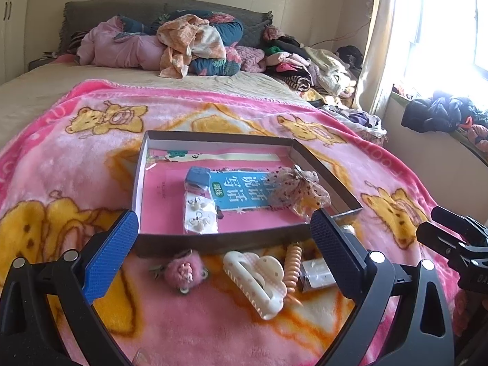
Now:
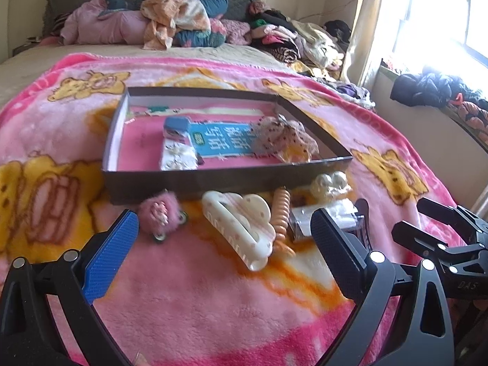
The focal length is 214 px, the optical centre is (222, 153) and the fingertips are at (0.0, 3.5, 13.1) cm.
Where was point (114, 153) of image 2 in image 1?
[138, 205]
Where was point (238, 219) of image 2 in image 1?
[254, 277]
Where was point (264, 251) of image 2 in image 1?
[276, 307]
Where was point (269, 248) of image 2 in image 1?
[281, 304]
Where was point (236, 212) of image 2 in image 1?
[253, 271]
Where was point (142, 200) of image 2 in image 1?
[170, 260]
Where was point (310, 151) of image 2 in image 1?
[322, 203]
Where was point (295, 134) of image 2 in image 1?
[309, 187]
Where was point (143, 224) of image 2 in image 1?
[170, 281]
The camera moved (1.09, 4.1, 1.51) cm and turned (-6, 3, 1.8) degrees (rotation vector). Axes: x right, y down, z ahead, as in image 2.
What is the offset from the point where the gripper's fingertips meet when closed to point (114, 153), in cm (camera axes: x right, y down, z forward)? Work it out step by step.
In image 1: (138, 205)
Lens distortion: too large to triangulate
Depth by eye ≈ 21.6 cm
Right of the camera ≈ -12.0 cm
Down from the camera ≈ 0.0 cm
From the fingertips = (right, down, depth) − fingertips = (-12.0, 0.0, 21.6) − (0.0, 3.5, 13.1) = (-12.0, -3.5, 8.5) cm
Is that point where the fingertips would close? no
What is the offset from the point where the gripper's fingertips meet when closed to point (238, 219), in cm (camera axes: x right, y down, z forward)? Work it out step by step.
In image 1: (254, 277)
Lens distortion: too large to triangulate
Depth by eye ≈ 16.4 cm
Right of the camera = (x − centre x) × depth / focal length = (238 − 222) × 16.4 / 214 = 1.2 cm
Down from the camera = (y − centre y) × depth / focal length = (219 − 153) × 16.4 / 214 = 5.1 cm
From the fingertips = (right, down, depth) − fingertips = (1.2, 5.1, 16.4) − (0.0, 3.5, 13.1) = (1.2, 1.6, 3.3) cm
Is that point where the fingertips would close? no
